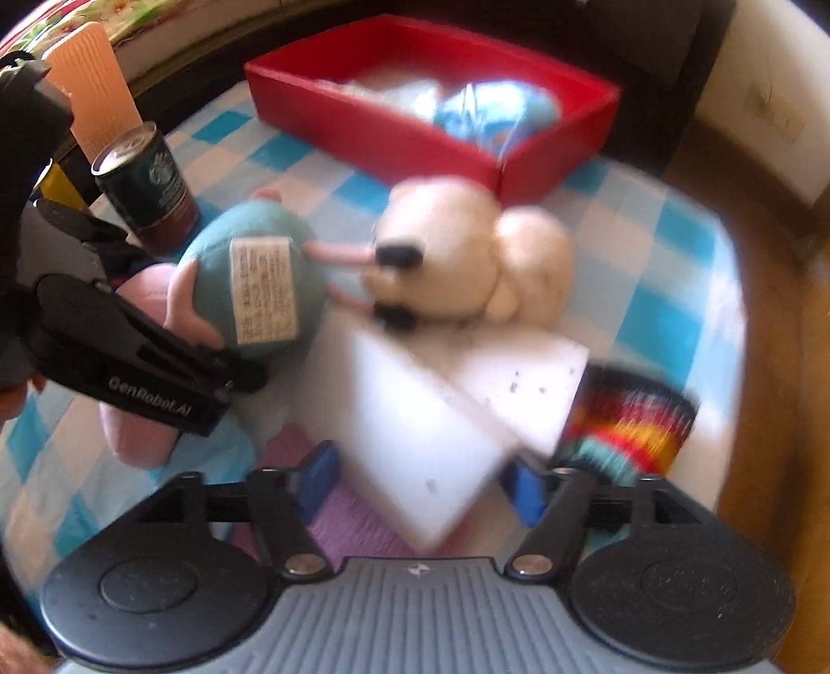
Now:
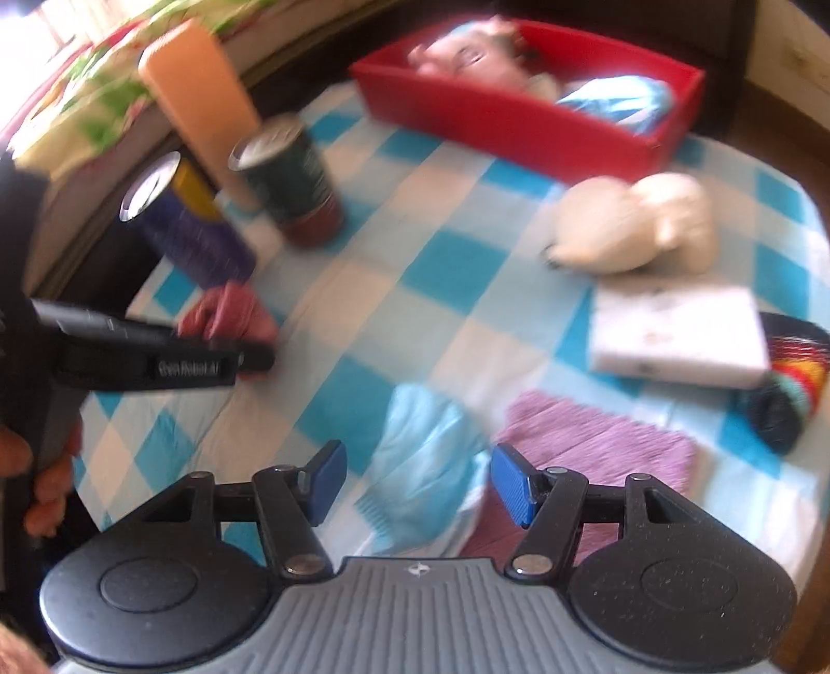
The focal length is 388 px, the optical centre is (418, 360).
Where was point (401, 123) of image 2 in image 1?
[280, 127]
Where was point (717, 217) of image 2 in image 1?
[594, 251]
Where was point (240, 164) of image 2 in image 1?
[100, 168]
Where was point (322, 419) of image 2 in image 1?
hidden
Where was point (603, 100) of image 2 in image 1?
[475, 111]
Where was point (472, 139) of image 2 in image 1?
[337, 149]
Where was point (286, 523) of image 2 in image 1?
on the gripper
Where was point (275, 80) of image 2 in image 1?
[191, 71]
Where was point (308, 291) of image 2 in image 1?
hidden
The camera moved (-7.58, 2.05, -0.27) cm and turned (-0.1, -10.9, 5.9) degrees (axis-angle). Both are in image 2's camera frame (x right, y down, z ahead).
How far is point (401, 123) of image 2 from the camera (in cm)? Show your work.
Match in image 1: (280, 127)
Lens distortion: too large to triangulate
Depth by eye ≈ 33.1 cm
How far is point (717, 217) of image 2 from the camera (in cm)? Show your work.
Match in image 1: (594, 251)
Lens distortion: too large to triangulate
Depth by eye ≈ 22.1 cm
